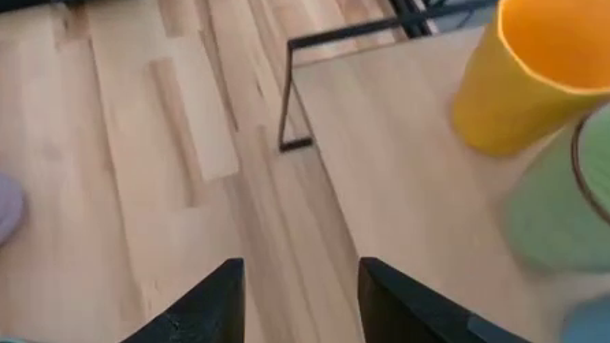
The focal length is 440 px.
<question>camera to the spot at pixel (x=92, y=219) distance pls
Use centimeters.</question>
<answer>The camera is 45.4 centimeters from the spot at pixel (x=92, y=219).</answer>
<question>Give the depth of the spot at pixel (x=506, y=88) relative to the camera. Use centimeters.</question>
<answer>The spot at pixel (x=506, y=88) sits about 28.6 centimeters away.</answer>
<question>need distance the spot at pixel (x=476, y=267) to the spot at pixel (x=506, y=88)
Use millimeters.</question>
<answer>About 121 millimeters apart.</answer>
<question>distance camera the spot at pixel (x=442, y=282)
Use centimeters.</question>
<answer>Looks like 31.0 centimeters.</answer>
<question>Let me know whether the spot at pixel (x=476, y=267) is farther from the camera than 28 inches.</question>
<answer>No</answer>
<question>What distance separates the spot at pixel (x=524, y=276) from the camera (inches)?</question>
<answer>Roughly 12.4 inches from the viewpoint.</answer>
